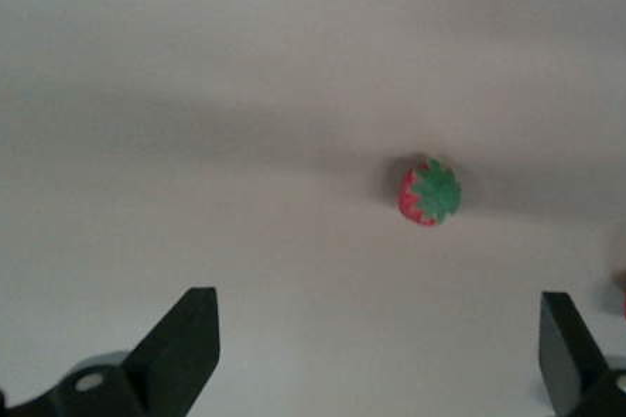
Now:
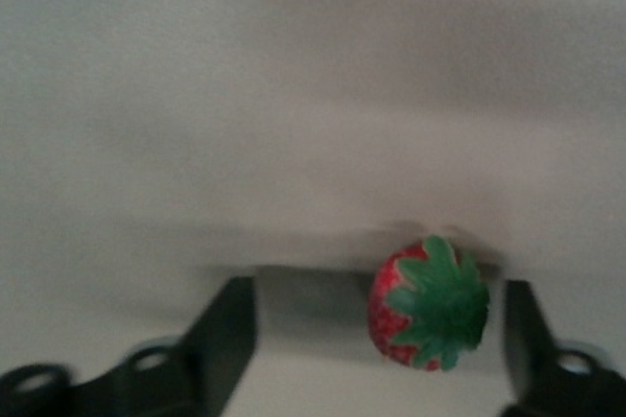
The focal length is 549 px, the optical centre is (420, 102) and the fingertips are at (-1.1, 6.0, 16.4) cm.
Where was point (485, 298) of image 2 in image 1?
[459, 191]
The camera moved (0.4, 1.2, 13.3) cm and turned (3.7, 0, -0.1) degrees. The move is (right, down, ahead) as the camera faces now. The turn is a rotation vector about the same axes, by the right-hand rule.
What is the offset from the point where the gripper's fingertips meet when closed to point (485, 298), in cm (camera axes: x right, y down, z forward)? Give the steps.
In image 1: (459, 191)
Lens distortion: small
With the camera's turn undone = (459, 191) rotated by (-3.7, 0, 0.1) degrees = (459, 228)
Disparity in y = 228 - 298 = -70 px
Pixels from centre = 228 - 102 = 126 px
Depth = (focal length * move down - pixels from centre * move ahead) / disparity = (549 * 1.2 - 126 * 13.3) / (-70) = (658.8 - 1675.8) / (-70) = -1017 / (-70) = 14.5 cm
Right of the camera = (x - centre x) * depth / focal length = (485 - 420) * 14.5 / 549 = 1.7 cm
Down from the camera = (y - centre y) * depth / focal length = (298 - 102) * 14.5 / 549 = 5.2 cm
Offset = (right, down, depth) - fingertips = (1.7, 5.2, 14.5) - (-1.1, 6.0, 16.4) = (2.8, -0.8, -1.9) cm
Would closing now pinch that exact spot? maybe
